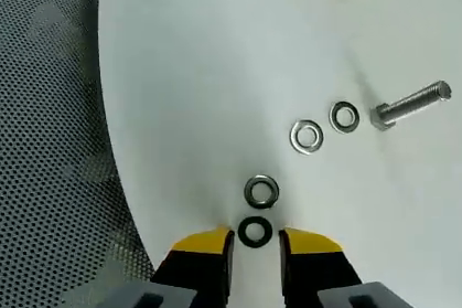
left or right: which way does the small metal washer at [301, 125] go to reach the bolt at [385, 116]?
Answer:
right
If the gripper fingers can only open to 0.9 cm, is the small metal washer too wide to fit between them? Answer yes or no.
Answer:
yes
